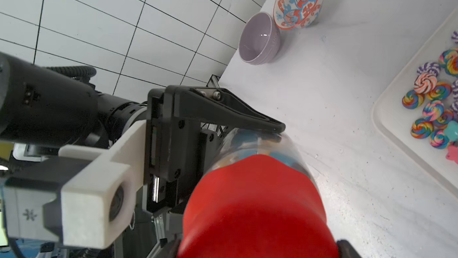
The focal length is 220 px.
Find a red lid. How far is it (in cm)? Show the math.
Position in the image: (254, 237)
Edges: (182, 239), (333, 239)
Apparent size = 333 - 182 = 151 px
True size ≈ 5.4 cm
Distance from the camera = focal length · true size / apparent size = 220 · 5.4 / 151 = 7.9 cm
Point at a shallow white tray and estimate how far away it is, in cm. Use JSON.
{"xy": [388, 121], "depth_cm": 34.2}
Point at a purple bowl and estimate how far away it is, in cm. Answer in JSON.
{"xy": [258, 38], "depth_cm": 55.6}
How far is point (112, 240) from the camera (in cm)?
11.2
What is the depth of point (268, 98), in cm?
54.3
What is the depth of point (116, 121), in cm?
20.5
